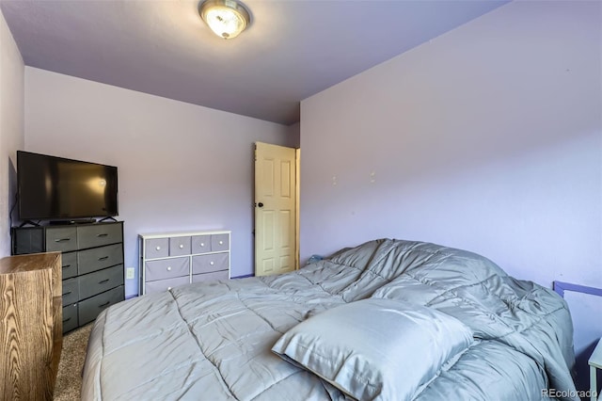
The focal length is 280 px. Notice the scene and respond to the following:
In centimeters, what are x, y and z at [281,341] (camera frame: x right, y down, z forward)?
(-7, 48, 93)

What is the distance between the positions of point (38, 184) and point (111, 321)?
1.61 m

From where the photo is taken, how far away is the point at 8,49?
1.96 meters

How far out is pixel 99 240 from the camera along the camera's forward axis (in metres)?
2.47

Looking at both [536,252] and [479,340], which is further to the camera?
[536,252]

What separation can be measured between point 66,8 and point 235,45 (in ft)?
3.48

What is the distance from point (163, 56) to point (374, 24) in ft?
5.63

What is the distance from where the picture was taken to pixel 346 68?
252cm

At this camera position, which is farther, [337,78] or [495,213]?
[337,78]

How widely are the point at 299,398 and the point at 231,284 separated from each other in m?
1.05

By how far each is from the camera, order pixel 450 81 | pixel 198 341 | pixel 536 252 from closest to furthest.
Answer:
pixel 198 341 → pixel 536 252 → pixel 450 81

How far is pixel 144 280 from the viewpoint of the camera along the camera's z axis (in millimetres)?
2922

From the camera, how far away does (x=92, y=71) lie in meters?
2.59

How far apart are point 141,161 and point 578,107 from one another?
3.70m

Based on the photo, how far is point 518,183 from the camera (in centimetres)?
167

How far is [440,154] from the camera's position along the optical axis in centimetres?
204

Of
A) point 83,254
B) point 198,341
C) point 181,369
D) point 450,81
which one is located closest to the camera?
point 181,369

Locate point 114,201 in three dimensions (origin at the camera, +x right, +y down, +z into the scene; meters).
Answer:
(-1.90, 0.01, 2.81)

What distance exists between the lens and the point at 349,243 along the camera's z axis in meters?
2.71

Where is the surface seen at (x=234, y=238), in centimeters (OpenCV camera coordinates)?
(-93, 53, 387)

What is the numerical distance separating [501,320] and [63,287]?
115 inches

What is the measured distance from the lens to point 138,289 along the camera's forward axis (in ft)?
10.2
